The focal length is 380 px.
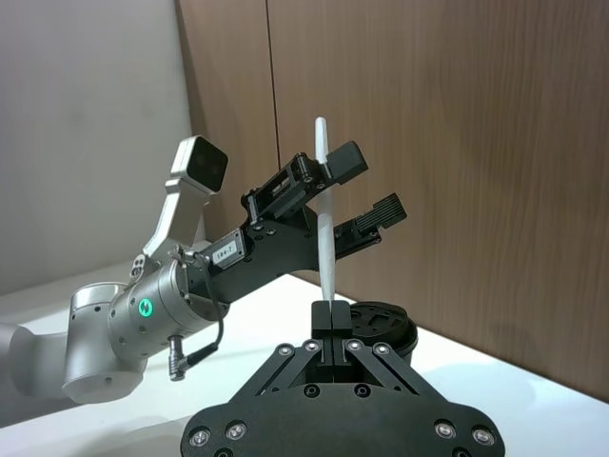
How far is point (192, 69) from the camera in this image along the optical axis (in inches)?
34.94

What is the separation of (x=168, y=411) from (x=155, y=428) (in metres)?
0.026

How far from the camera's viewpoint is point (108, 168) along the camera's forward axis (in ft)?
2.888

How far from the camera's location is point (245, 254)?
264 millimetres

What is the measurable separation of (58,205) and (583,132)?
0.946 meters

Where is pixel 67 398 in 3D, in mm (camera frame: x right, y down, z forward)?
(-195, 140, 306)

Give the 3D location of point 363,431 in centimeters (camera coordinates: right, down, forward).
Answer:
(1.6, 5.6, 10.2)

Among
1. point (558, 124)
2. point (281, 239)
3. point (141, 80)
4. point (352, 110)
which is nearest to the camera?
point (281, 239)

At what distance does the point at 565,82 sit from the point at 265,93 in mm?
491

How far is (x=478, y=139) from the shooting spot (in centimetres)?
40.8

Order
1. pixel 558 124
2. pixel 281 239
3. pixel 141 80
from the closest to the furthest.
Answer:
pixel 281 239, pixel 558 124, pixel 141 80

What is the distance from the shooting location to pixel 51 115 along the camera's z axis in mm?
792

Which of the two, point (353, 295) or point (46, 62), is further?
point (46, 62)

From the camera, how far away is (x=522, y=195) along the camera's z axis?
0.389 m

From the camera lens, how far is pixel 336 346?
152 mm

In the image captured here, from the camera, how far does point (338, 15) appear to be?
20.31 inches

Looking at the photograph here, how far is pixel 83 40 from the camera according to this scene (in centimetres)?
79.6

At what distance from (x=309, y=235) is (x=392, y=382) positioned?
13.5 cm

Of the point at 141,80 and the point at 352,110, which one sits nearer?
the point at 352,110

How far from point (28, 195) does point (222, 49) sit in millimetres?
518

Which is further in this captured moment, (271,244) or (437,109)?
(437,109)

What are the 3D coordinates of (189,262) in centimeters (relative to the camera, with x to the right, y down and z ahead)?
(-8.7, 2.6, 28.7)

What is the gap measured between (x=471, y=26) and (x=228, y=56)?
1.692 ft
